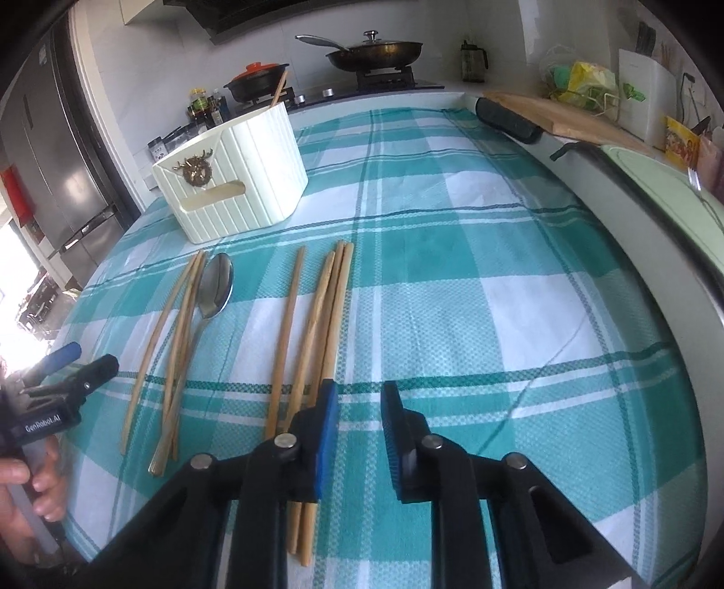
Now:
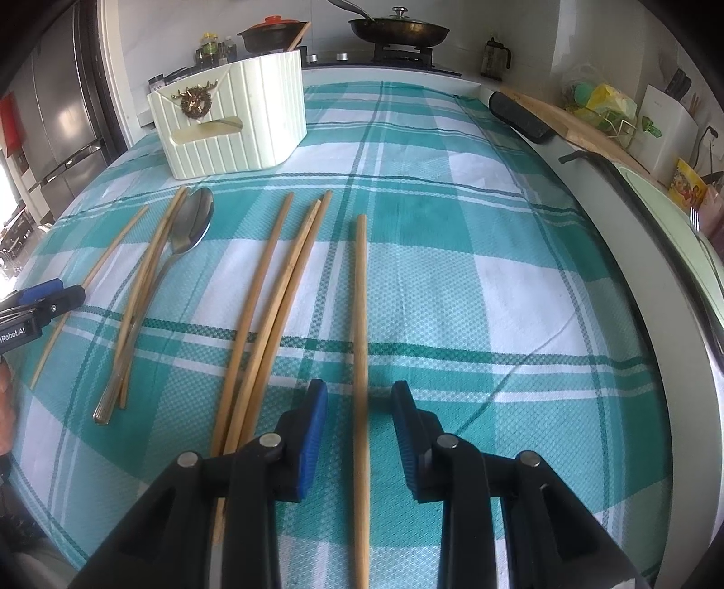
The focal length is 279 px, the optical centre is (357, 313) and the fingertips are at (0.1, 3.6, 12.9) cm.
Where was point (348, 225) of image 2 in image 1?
[359, 271]
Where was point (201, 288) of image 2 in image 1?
[234, 348]
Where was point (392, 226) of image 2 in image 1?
[400, 265]
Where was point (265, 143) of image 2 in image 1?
[270, 200]
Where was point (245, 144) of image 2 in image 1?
[252, 204]
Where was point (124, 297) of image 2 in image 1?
[163, 362]
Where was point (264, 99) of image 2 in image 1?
[260, 159]
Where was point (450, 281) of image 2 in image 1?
[460, 310]
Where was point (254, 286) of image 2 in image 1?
[282, 342]
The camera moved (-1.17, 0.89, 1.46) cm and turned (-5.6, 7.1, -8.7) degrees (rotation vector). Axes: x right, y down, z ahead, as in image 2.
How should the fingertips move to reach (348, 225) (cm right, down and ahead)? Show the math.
Same point in image 1: (359, 271)
Lens distortion: too large to triangulate
Depth by eye ≈ 19.5 cm
Right of the camera ≈ -0.6 cm
Down from the camera ≈ -6.4 cm
Offset = (right, down, depth) - fingertips = (-0.6, -6.4, 19.5) - (0.1, 3.6, 12.9) = (-0.7, -10.0, 6.6) cm
Between the fingers? no
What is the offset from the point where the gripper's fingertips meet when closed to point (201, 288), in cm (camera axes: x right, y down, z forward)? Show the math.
Same point in image 1: (234, 348)
Lens distortion: too large to triangulate
Depth by eye ≈ 16.4 cm
Right of the camera ≈ -10.4 cm
Down from the camera ≈ -1.7 cm
Offset = (right, down, depth) - fingertips = (-10.4, -1.7, 16.4) - (0.1, 3.6, 12.9) = (-10.5, -5.3, 3.5) cm
Between the fingers? no
